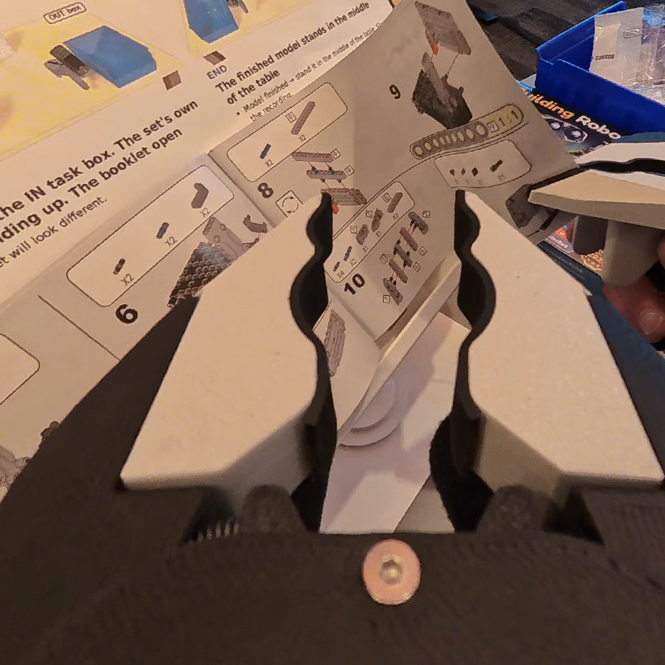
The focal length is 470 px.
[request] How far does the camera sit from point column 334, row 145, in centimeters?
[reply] About 23.7 centimeters.
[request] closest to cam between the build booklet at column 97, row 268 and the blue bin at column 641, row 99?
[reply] The build booklet.
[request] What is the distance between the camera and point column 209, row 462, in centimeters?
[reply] About 7.1 centimeters.
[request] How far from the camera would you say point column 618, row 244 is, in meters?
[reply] About 0.194 meters.
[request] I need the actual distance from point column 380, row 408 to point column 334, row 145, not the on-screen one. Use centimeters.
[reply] About 23.8 centimeters.
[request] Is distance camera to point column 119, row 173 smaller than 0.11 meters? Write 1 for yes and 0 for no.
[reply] 0
